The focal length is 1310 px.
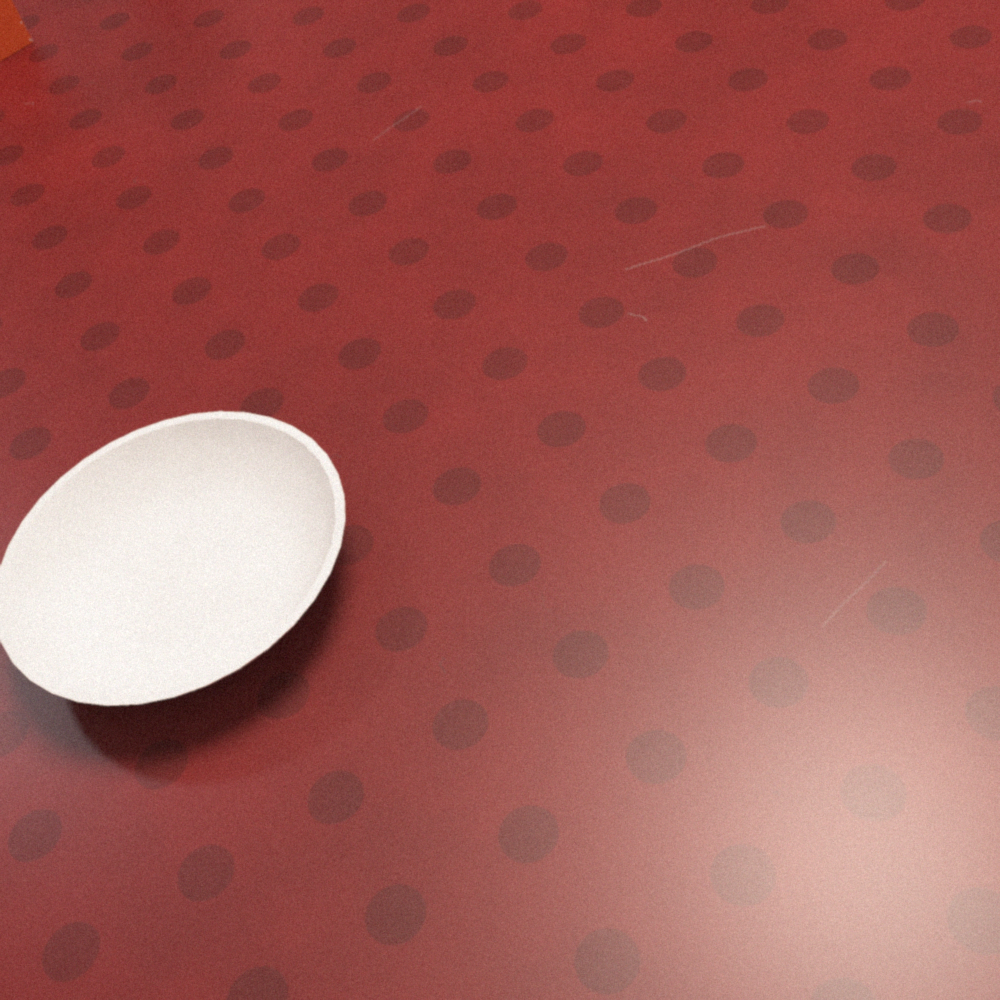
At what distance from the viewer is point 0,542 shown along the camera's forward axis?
0.456 metres

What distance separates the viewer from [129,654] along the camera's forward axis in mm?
407

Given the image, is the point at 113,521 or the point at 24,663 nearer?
the point at 24,663

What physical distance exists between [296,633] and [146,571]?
0.060m

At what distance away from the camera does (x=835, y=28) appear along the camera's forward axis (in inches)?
21.78

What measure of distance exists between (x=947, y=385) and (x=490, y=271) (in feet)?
0.570

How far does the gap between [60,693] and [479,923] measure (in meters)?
0.141

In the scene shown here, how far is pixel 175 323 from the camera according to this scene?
0.515 m

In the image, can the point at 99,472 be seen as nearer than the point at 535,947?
No

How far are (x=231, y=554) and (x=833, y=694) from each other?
0.637 feet

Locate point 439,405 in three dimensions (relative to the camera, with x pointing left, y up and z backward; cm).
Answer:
(2.1, 3.3, -45.6)

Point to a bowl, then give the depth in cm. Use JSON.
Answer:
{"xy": [170, 558], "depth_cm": 43.0}

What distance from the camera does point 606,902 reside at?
0.331 m

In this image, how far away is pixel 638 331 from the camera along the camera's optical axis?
46.0 cm

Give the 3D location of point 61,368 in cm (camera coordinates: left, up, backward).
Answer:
(17.1, 5.1, -51.1)

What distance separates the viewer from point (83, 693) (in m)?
0.379

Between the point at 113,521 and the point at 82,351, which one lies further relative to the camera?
the point at 82,351

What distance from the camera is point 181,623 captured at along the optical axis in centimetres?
41.1
